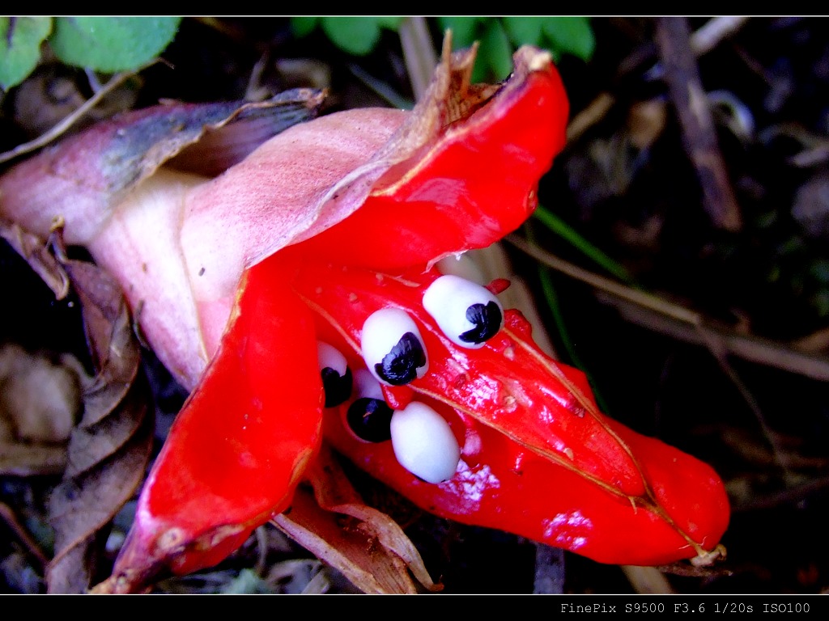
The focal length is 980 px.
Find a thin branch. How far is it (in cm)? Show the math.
Position in the image: (696, 121)
Edge pixels: (665, 19), (729, 230)
Size in the image = sqrt((729 - 665)^2 + (230 - 19)^2) = 220 px
Actual size: about 2.8 cm
Depth = focal length * actual size / size in the image = 980 * 2.8 / 220 = 12.5 cm
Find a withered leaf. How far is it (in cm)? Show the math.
Position in the image: (101, 435)
Edge pixels: (81, 591), (116, 285)
Size in the image = sqrt((116 - 81)^2 + (591 - 285)^2) = 308 px
Actual size: about 2.9 cm
Depth = focal length * actual size / size in the image = 980 * 2.9 / 308 = 9.2 cm
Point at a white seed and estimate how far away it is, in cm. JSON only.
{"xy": [424, 443], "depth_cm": 8.2}
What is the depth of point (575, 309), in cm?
12.4
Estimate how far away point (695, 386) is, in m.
0.121
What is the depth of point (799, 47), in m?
0.127
